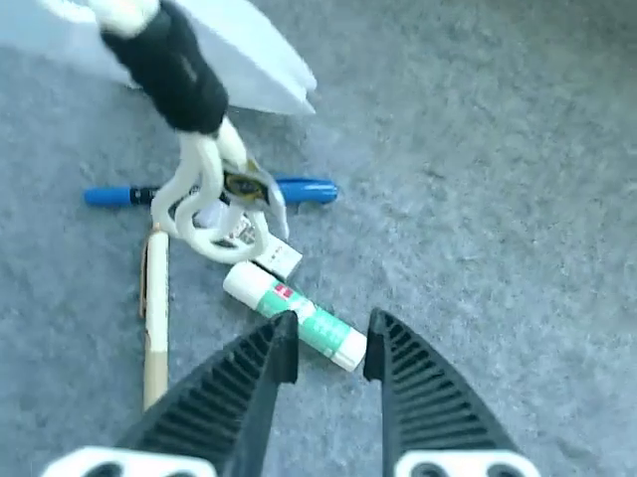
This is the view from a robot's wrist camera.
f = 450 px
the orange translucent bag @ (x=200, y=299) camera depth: No orange translucent bag visible.
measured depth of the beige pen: 23.4cm.
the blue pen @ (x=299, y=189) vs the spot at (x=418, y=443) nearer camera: The spot at (x=418, y=443).
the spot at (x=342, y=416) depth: 23.2cm.
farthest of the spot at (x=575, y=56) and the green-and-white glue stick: The spot at (x=575, y=56).
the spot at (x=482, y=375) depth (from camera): 24.4cm.
